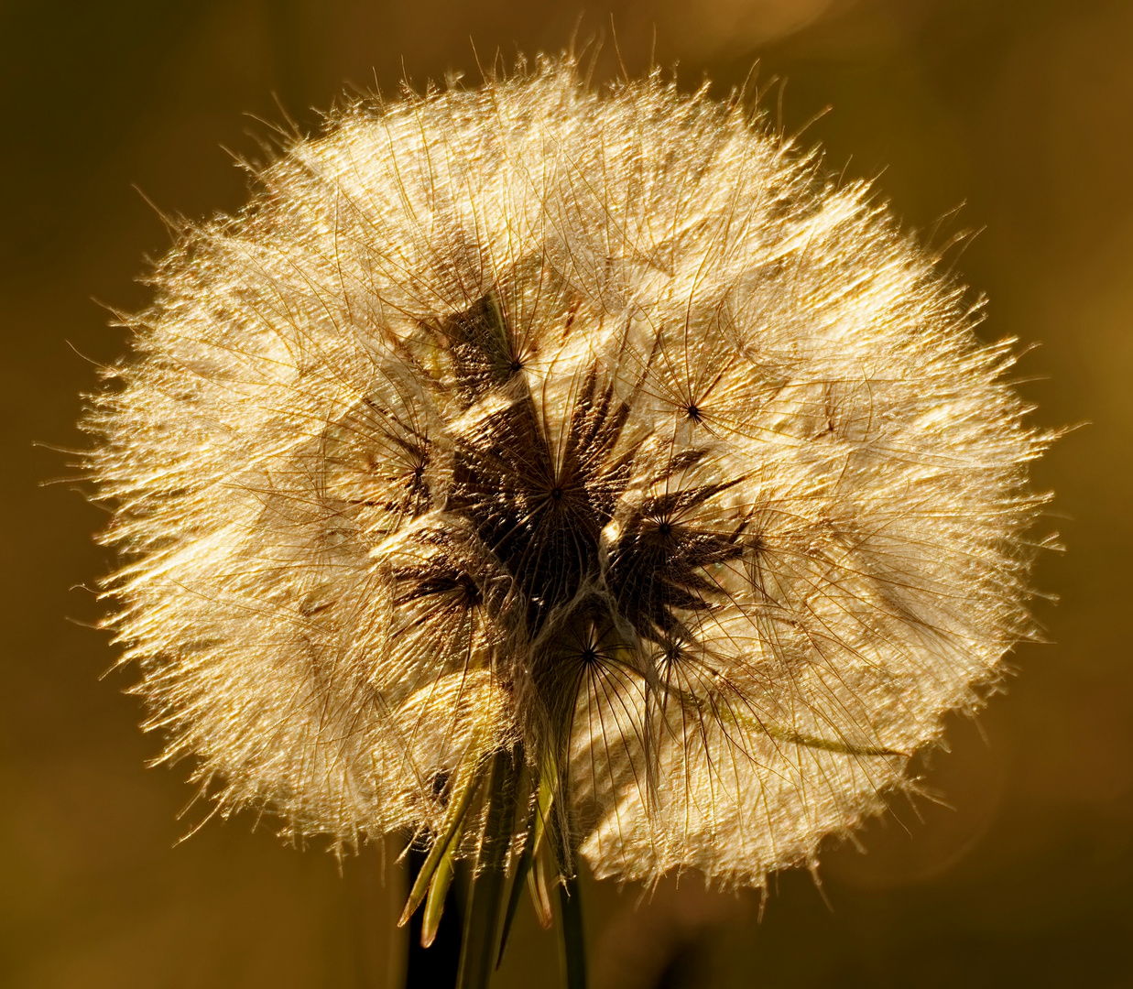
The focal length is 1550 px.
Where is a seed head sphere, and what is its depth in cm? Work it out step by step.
Position in the image: (563, 482)
Endpoints: (101, 440), (1032, 516)
Apparent span = sqrt((1032 - 101)^2 + (516 - 440)^2) = 934 px
Actual span: about 7.8 cm
Depth = focal length * actual span / apparent span = 1550 * 7.8 / 934 = 12.9 cm
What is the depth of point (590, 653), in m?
0.126
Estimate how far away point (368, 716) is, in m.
0.129
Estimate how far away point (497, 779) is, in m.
0.131
